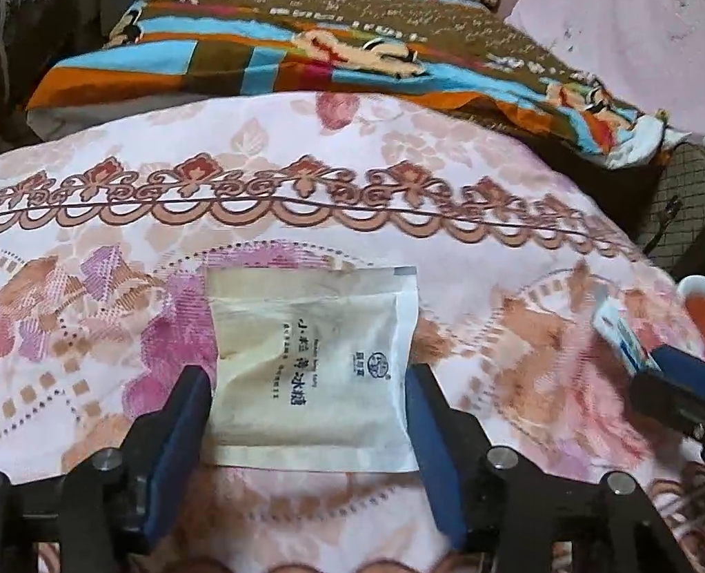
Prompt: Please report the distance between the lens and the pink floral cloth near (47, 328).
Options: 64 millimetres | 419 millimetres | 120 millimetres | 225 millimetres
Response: 120 millimetres

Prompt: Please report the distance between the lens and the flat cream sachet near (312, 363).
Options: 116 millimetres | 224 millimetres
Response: 116 millimetres

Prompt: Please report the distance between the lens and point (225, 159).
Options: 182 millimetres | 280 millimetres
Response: 182 millimetres

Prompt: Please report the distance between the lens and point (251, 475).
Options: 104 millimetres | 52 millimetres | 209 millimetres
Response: 104 millimetres

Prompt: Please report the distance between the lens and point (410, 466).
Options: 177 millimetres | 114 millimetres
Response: 114 millimetres

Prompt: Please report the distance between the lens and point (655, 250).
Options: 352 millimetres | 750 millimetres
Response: 750 millimetres

